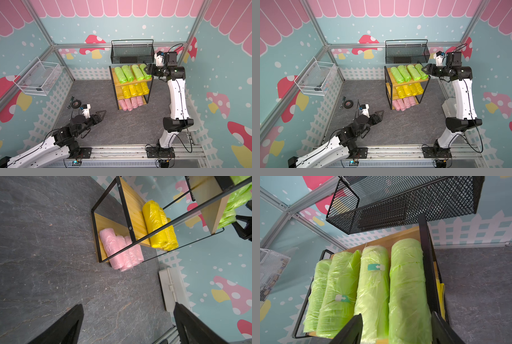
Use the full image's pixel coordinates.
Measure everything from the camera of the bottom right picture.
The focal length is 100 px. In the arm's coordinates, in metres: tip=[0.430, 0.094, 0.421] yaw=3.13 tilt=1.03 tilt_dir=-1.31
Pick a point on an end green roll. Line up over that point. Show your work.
End green roll: pixel (409, 286)
Going straight down, the gripper lands at: (404, 323)
Offset right in the image: about 0.008 m
Offset up in the image: about 0.038 m
Image right, in the arm's axes = (cos(yaw), sin(yaw)) = (cos(3.13), sin(3.13)) = (-1.000, 0.012)
Image up, in the arm's axes = (-sin(yaw), cos(yaw)) = (-0.012, -1.000)
Move = offset right * image right + offset up * image up = 0.008 * (-1.000, 0.012) + 0.038 * (-0.012, -1.000) = (-0.008, -0.038) m
Target = tip + move = (0.430, 0.094) + (-0.008, -0.038) = (0.422, 0.056) m
Distance to move = sqrt((-0.008)^2 + (-0.038)^2) = 0.039 m
Lined up to begin with (within 0.02 m)? 0.039 >= 0.02, so no
